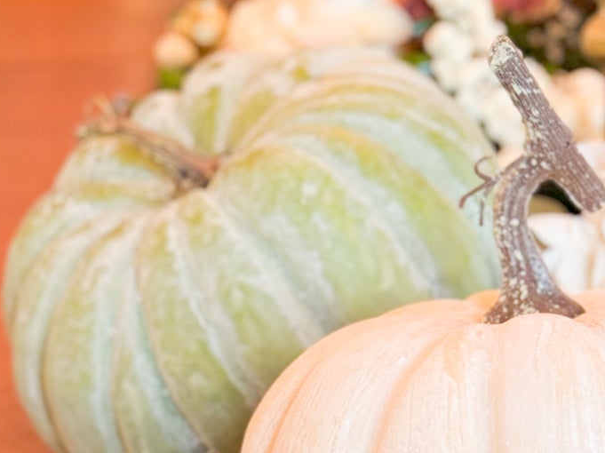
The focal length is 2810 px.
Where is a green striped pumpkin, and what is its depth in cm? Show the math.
Pixel: (234, 254)
Edge pixels: (25, 404), (446, 96)
Size in pixels = √((446 - 25)² + (404 - 96)²) = 522 px
True size ≈ 20.0 cm
Distance = focal length × true size / size in pixels = 2810 × 20.0 / 522 = 107.7 cm
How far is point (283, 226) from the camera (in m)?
1.063
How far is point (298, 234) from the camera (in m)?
1.062
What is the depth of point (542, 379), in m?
0.912
